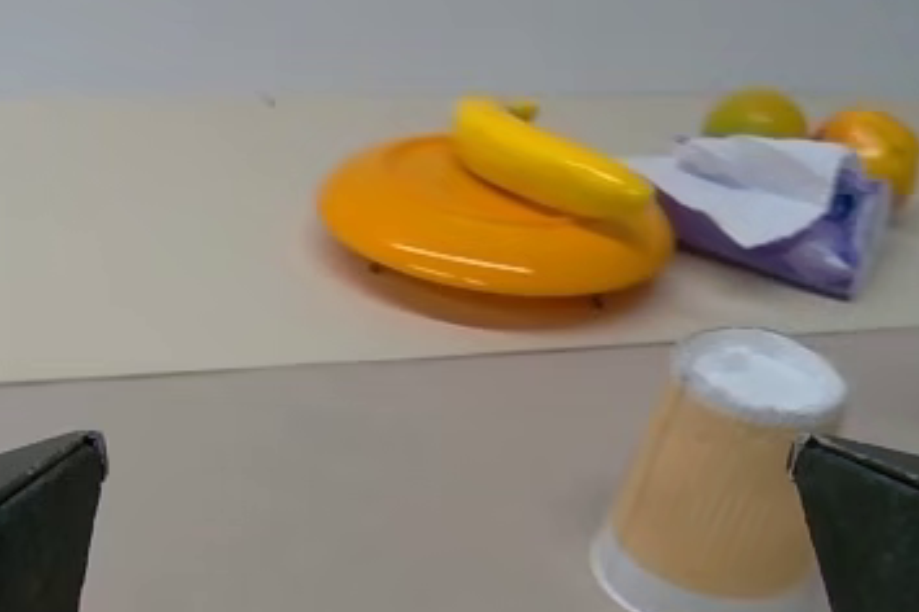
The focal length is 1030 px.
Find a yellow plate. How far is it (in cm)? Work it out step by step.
Position in the image: (401, 206)
Edge pixels: (332, 176), (652, 274)
Size in the image = √((652 - 332)² + (274 - 176)²) = 335 px
True size ≈ 17.2 cm
Distance = focal length × true size / size in the image = 1030 × 17.2 / 335 = 52.9 cm
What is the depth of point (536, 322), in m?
0.501
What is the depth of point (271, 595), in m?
0.331
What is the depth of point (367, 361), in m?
0.459
